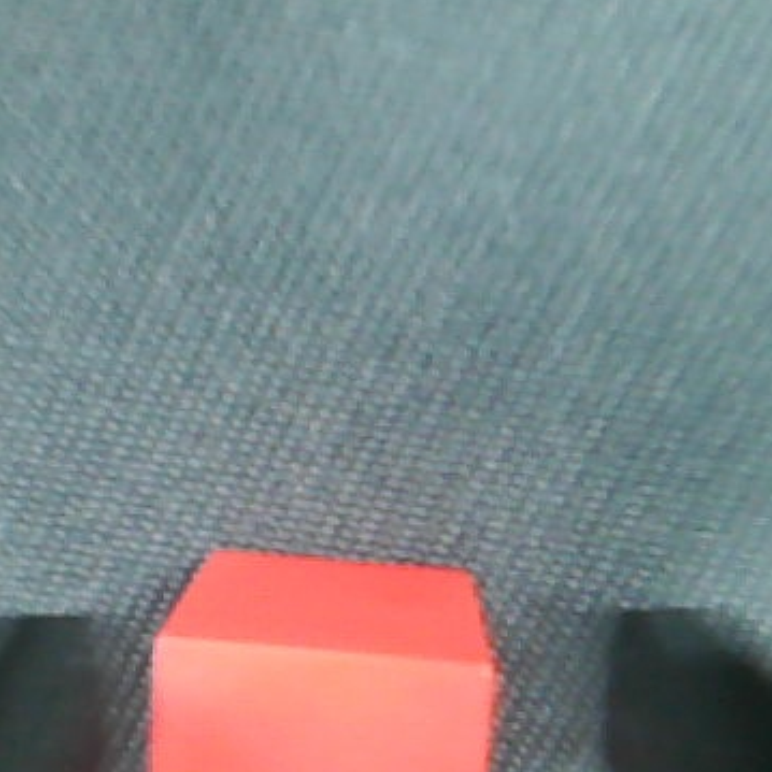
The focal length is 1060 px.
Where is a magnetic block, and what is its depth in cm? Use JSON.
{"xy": [319, 751], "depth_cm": 10.6}
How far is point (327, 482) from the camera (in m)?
0.136
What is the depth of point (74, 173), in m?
0.133
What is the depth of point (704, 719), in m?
0.093
